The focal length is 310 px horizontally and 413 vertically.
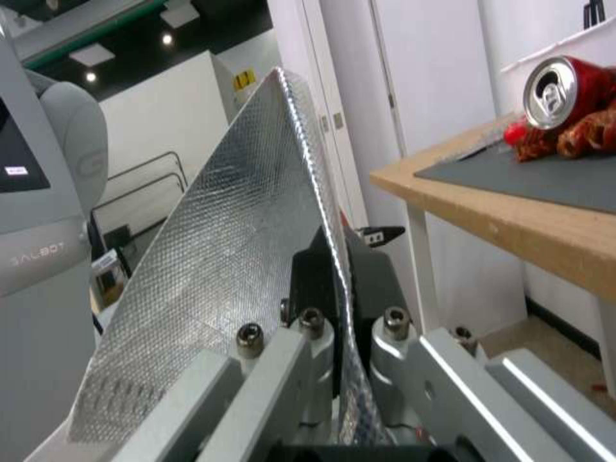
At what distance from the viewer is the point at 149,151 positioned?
9.173 ft

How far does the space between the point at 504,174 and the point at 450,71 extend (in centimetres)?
103.2

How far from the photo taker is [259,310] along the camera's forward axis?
0.171 metres

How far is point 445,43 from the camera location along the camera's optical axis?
3.957 ft

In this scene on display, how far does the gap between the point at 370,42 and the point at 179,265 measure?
126.8 cm

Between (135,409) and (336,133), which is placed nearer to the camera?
(135,409)

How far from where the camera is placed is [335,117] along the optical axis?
111.3 centimetres

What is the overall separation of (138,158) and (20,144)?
286.8cm

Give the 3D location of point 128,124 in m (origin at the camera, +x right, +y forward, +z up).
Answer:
(-1.631, 2.788, 0.735)

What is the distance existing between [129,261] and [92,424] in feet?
7.508

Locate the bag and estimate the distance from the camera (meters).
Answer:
(224, 256), 0.167 meters

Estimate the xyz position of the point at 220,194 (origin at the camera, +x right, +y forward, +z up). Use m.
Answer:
(-0.045, 0.159, 0.014)

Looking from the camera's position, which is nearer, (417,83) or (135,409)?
(135,409)

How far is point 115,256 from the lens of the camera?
2031 mm

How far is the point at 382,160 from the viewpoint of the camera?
4.360 ft

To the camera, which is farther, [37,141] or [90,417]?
[37,141]

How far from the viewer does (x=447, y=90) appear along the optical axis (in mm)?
1229

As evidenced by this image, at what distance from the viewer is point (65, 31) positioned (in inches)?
121.81
